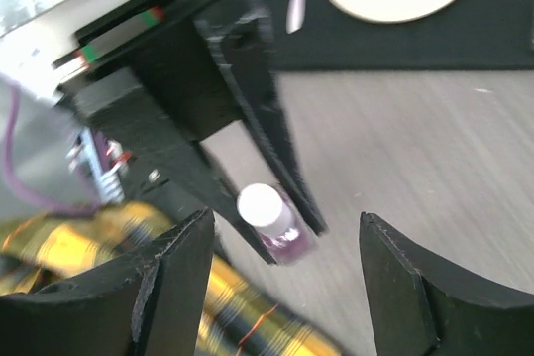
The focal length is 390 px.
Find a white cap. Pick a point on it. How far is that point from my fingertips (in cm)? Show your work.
Where the fingertips would meet: pixel (284, 219), depth ≈ 14.9 cm
White cap: pixel (263, 207), depth ≈ 14.1 cm
Ahead = object depth - fingertip depth = 14.1 - 14.9 = -0.8 cm
Right of the fingertips ≈ -0.8 cm
Down from the fingertips ≈ -0.5 cm
Total distance = √(ahead² + right² + down²) = √((-0.8)² + (-0.8)² + (-0.5)²) = 1.2 cm
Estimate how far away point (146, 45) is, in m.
0.130
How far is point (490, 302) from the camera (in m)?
0.061
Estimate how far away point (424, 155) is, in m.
0.466
